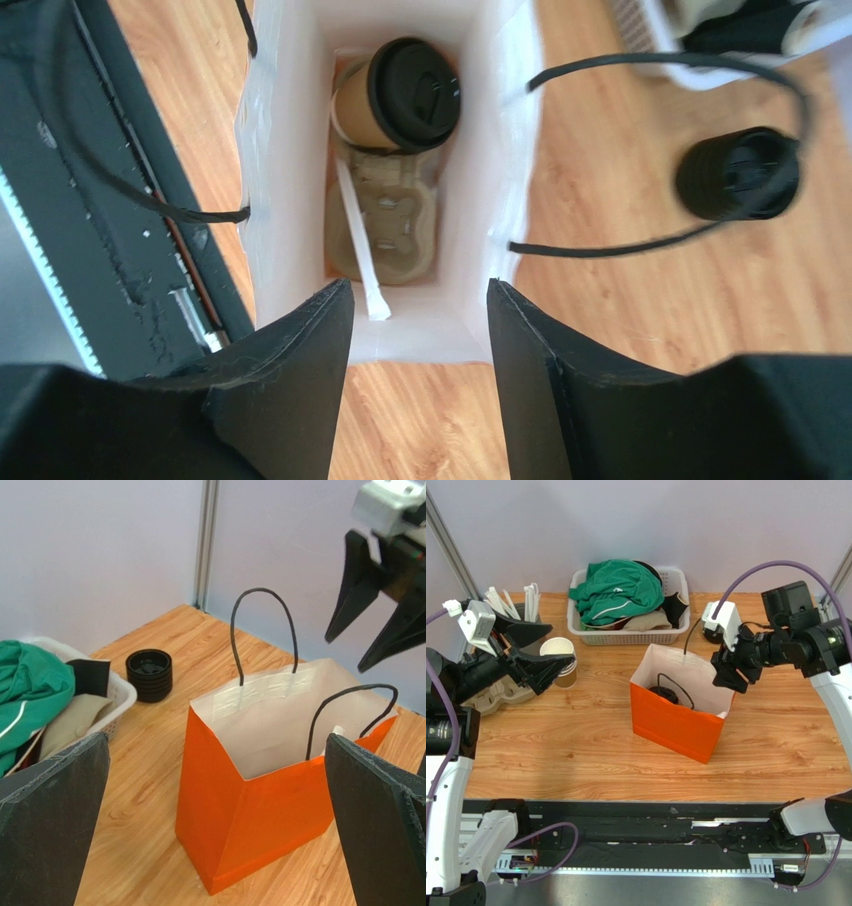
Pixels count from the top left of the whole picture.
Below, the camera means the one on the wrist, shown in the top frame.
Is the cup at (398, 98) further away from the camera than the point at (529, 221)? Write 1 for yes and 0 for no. 0
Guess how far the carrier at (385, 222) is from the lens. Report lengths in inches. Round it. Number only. 17
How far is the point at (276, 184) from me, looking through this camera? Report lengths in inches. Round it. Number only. 9
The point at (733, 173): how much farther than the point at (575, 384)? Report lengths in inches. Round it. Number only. 14
